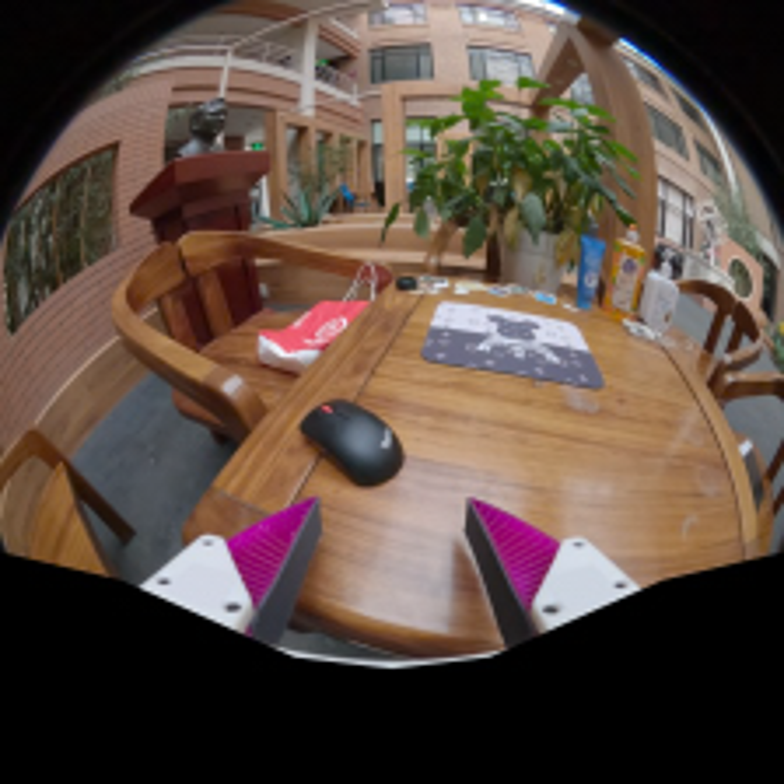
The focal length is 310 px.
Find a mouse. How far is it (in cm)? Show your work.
Location: (351, 435)
Endpoints: (335, 460), (377, 418)
Apparent size = √((377 − 335)² + (460 − 418)²) = 59 px
True size ≈ 5.0 cm
Distance from the camera = focal length × true size / apparent size = 310 × 5.0 / 59 = 26.3 cm
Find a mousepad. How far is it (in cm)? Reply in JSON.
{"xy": [463, 337], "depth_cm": 42.6}
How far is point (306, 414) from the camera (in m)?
0.307
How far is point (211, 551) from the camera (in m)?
0.088
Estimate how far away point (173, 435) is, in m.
1.061
